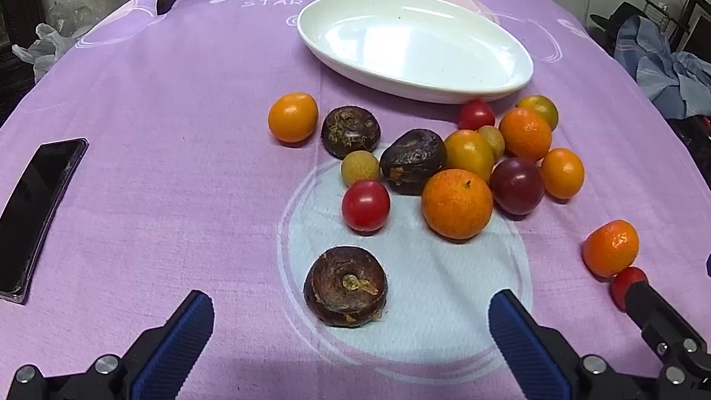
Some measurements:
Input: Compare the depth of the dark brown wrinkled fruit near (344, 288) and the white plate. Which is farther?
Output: the white plate
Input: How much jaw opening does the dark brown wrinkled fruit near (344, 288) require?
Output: about 41mm
